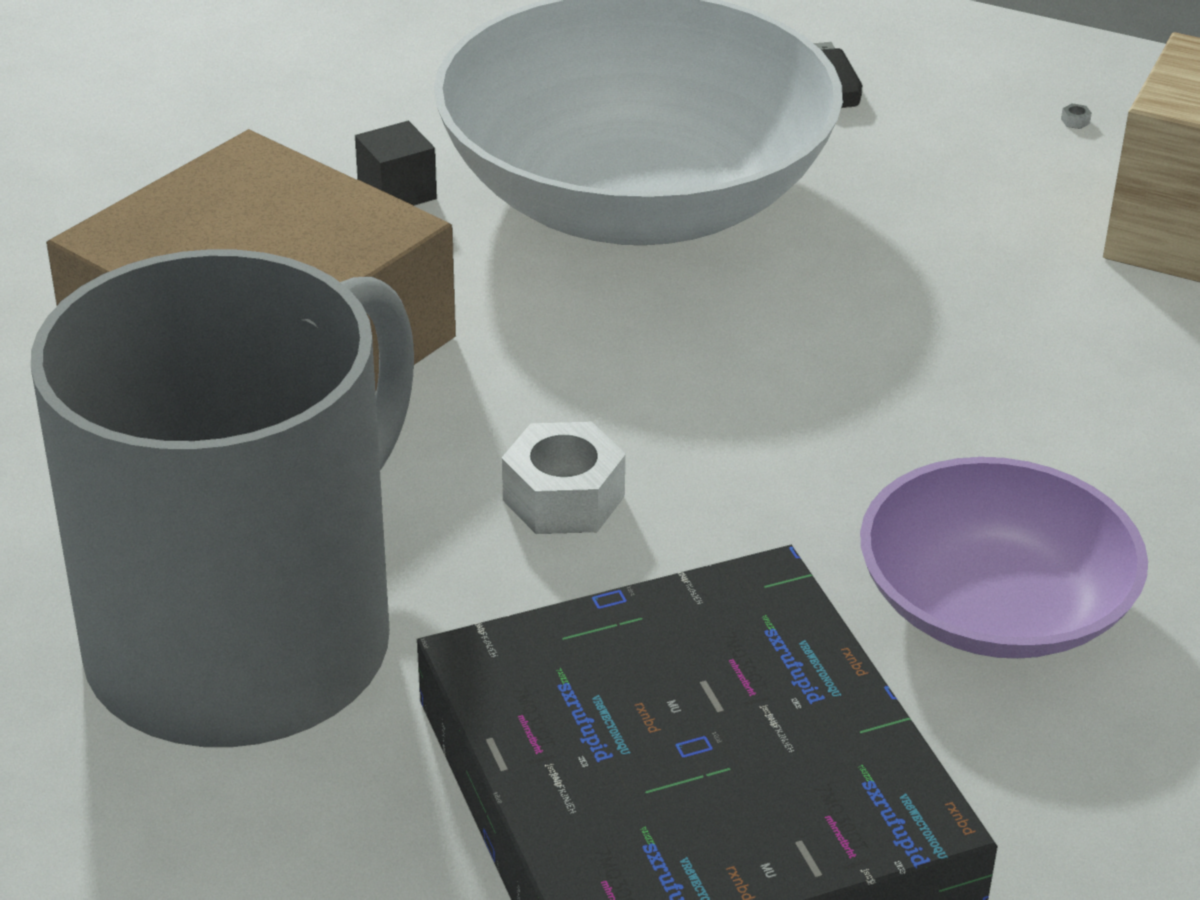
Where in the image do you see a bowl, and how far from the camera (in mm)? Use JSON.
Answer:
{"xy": [637, 114], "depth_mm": 870}

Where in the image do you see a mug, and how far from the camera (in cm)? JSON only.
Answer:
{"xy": [234, 530], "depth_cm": 57.8}

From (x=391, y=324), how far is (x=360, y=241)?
8.4 centimetres

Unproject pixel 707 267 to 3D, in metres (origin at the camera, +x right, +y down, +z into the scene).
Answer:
(0.037, -0.063, 0.805)

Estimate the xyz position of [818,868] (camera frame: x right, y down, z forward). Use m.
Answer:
(0.053, 0.101, 0.561)

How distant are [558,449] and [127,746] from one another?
0.16 m

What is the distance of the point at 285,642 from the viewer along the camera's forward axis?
60.7 centimetres

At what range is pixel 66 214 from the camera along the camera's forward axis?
82.6 cm

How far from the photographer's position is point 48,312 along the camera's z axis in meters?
0.78

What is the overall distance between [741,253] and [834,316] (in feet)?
0.16

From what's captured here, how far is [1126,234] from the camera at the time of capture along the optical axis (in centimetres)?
80.2

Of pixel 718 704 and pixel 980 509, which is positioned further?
pixel 980 509

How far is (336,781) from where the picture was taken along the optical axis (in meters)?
0.62

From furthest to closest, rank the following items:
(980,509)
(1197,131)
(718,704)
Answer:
(1197,131) > (980,509) > (718,704)

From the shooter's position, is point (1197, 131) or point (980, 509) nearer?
point (980, 509)

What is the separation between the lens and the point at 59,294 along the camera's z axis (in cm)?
74.3

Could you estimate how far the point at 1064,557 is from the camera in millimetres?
681

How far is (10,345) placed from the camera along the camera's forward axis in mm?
765

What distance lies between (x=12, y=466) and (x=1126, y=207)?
1.242 ft
